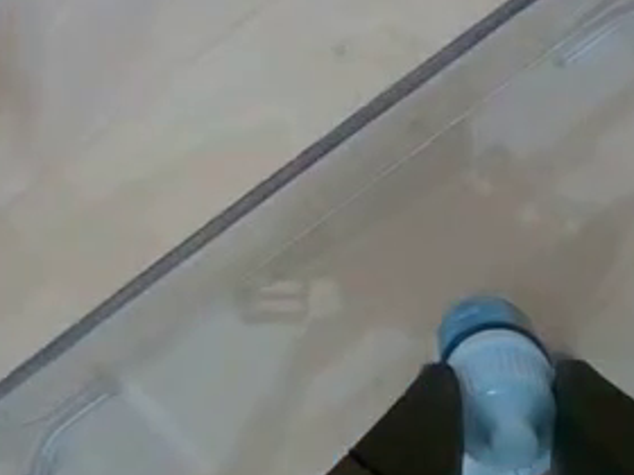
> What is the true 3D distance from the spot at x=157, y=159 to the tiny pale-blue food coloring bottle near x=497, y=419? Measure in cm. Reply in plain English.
As the crow flies, the spot at x=157, y=159 to the tiny pale-blue food coloring bottle near x=497, y=419 is 13.0 centimeters.
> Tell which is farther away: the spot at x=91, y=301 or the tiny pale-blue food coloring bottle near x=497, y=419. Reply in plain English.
Of the spot at x=91, y=301 and the tiny pale-blue food coloring bottle near x=497, y=419, the camera is farther from the spot at x=91, y=301.
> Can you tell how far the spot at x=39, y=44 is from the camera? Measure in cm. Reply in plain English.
Relative to the camera, the spot at x=39, y=44 sits at a depth of 19.7 centimeters.
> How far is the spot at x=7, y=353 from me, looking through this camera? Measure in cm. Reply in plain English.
From the lens, the spot at x=7, y=353 is about 20.7 centimeters away.
